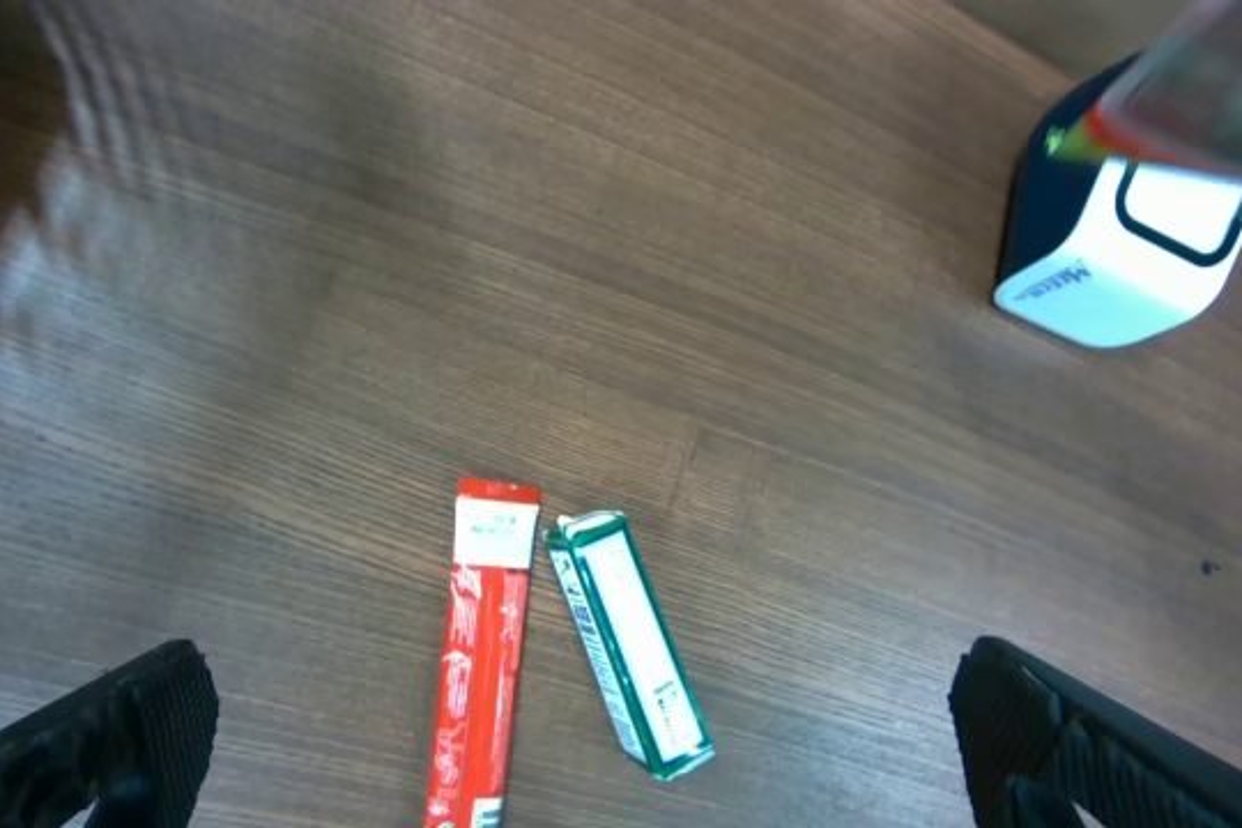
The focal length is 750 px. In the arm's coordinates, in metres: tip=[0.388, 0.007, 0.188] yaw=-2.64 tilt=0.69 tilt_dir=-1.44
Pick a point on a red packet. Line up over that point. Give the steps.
Red packet: pixel (497, 507)
Where the gripper would land: (433, 592)
Error right in the image ≈ 0.022 m
Error up in the image ≈ 0.032 m
Image right, in the arm's axes = (cos(yaw), sin(yaw)) = (cos(-2.64), sin(-2.64)) = (-0.877, -0.481)
Image up, in the arm's axes = (-sin(yaw), cos(yaw)) = (0.481, -0.877)
Move = error right × image right + error up × image up = 0.022 × (-0.877, -0.481) + 0.032 × (0.481, -0.877) = (-0.004, -0.039) m
Target = tip + move = (0.388, 0.007) + (-0.004, -0.039) = (0.384, -0.032) m
Distance to move = √((-0.004)² + (-0.039)²) = 0.039 m
Already lined up (within 0.02 m)? 0.039 ≥ 0.02, so no
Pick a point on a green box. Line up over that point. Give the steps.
Green box: pixel (649, 698)
Where the gripper would land: (433, 592)
Error right in the image ≈ 0.074 m
Error up in the image ≈ -0.035 m
Image right, in the arm's axes = (cos(yaw), sin(yaw)) = (cos(-2.64), sin(-2.64)) = (-0.877, -0.481)
Image up, in the arm's axes = (-sin(yaw), cos(yaw)) = (0.481, -0.877)
Move = error right × image right + error up × image up = 0.074 × (-0.877, -0.481) + (-0.035) × (0.481, -0.877) = (-0.082, -0.005) m
Target = tip + move = (0.388, 0.007) + (-0.082, -0.005) = (0.306, 0.002) m
Distance to move = √((-0.082)² + (-0.005)²) = 0.082 m
Already lined up (within 0.02 m)? 0.082 ≥ 0.02, so no
